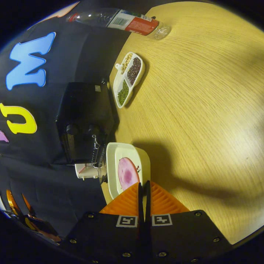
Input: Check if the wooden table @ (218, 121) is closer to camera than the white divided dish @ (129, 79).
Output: yes
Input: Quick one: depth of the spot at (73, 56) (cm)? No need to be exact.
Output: about 36 centimetres
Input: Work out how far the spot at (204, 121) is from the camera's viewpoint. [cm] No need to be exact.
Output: about 11 centimetres
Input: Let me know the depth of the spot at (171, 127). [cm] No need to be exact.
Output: about 16 centimetres
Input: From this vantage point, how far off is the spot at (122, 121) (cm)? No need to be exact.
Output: about 32 centimetres
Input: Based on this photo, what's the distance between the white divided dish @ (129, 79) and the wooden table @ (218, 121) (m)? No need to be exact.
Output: about 0.24 metres
